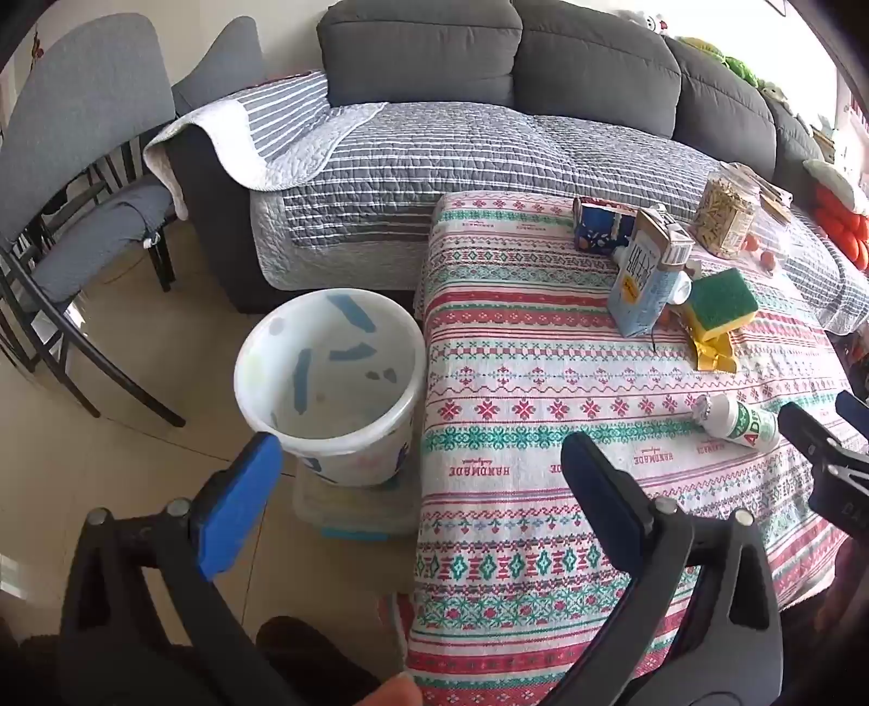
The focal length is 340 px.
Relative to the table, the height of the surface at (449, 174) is 26 millimetres.
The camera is 218 millimetres above the table.
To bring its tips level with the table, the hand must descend 96 millimetres.
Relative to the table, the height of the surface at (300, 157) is 60 millimetres.
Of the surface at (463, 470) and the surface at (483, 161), the surface at (483, 161) is higher.
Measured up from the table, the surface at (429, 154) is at 52 millimetres.
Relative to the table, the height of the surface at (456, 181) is 16 millimetres.
